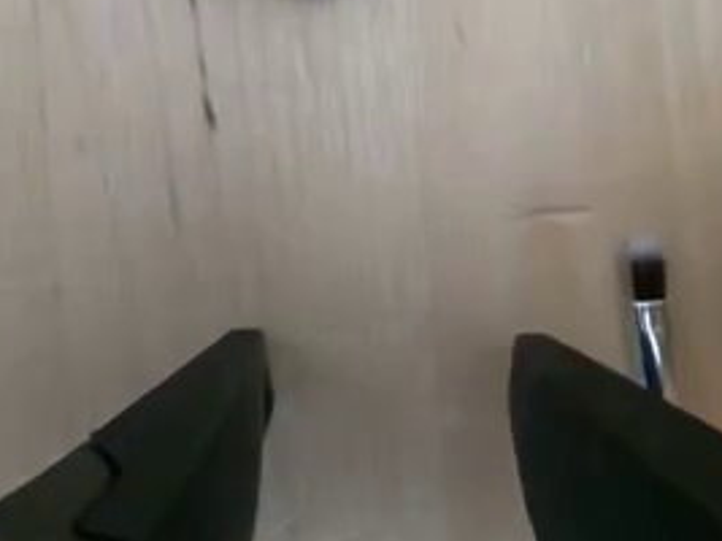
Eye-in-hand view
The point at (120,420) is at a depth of 79 millimeters.
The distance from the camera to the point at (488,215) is 103 millimeters.
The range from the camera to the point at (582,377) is 92 millimeters.
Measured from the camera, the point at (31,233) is 93 millimeters away.
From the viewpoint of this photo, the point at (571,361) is 98 millimeters away.
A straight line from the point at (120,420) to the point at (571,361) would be 49 millimeters long.
